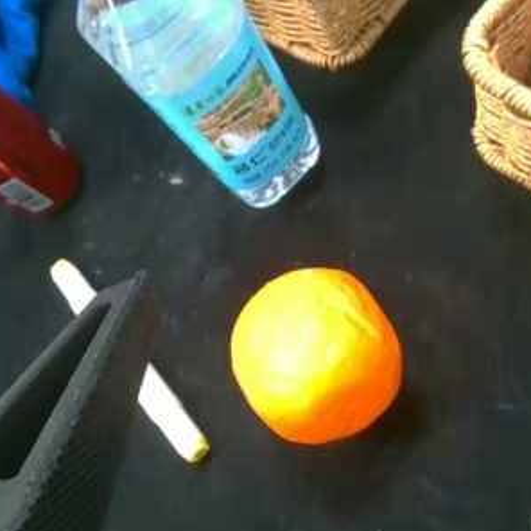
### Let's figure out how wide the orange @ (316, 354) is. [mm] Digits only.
68

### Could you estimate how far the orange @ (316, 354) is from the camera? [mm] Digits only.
226

